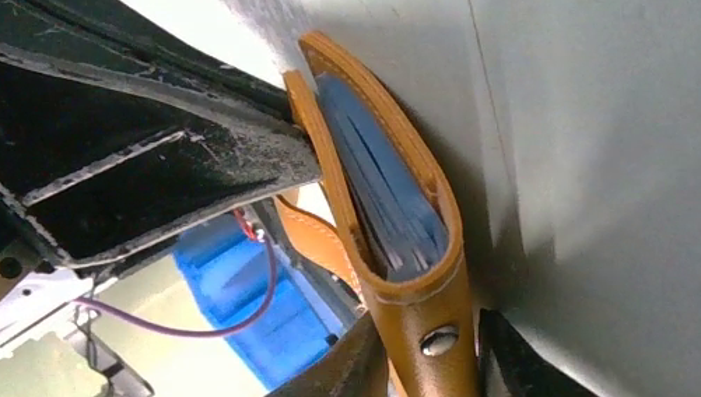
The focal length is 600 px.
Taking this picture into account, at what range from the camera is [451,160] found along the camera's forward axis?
0.367 ft

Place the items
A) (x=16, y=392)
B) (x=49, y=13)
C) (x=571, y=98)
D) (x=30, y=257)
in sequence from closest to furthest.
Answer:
(x=571, y=98) < (x=49, y=13) < (x=30, y=257) < (x=16, y=392)

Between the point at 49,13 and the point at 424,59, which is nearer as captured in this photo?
the point at 424,59

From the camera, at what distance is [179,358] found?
1.056 metres

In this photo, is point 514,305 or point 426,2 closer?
point 426,2

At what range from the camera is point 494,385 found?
0.090 m

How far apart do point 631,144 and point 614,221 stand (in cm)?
1.5

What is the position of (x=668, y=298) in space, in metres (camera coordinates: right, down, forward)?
(0.042, 0.013, 0.074)

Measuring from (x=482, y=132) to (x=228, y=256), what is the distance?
0.768 metres

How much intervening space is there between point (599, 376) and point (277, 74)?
128mm

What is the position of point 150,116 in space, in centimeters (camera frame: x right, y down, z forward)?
(-4.7, -1.9, 15.5)

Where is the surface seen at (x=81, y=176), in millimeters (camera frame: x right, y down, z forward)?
(-67, -5, 163)

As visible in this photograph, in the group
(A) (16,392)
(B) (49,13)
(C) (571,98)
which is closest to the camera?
(C) (571,98)

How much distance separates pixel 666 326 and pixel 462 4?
52 millimetres

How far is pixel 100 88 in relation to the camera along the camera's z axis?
0.507ft

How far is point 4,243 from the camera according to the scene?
0.174 m

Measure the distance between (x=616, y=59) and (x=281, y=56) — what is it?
12.5 centimetres

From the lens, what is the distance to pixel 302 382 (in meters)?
0.096

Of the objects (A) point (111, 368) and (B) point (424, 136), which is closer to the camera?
(B) point (424, 136)

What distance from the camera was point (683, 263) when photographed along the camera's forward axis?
0.220 ft

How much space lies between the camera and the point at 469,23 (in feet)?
0.261

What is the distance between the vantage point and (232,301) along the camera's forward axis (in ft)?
2.582

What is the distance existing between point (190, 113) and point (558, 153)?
97mm
